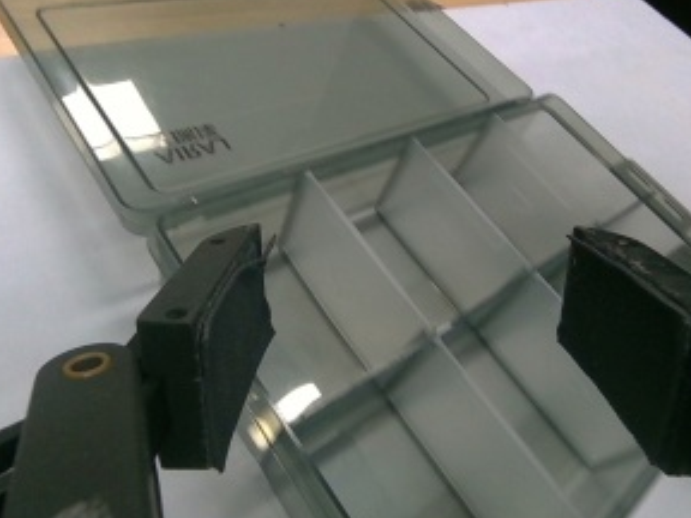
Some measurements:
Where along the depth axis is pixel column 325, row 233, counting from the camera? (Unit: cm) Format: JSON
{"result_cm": 16.6}

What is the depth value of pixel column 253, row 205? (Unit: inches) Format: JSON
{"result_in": 6.5}

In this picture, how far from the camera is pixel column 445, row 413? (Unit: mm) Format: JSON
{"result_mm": 149}

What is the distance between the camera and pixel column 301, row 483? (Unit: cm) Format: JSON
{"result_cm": 11.5}

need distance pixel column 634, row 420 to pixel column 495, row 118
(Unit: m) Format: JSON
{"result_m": 0.172}

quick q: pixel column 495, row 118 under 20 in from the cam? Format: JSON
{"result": true}

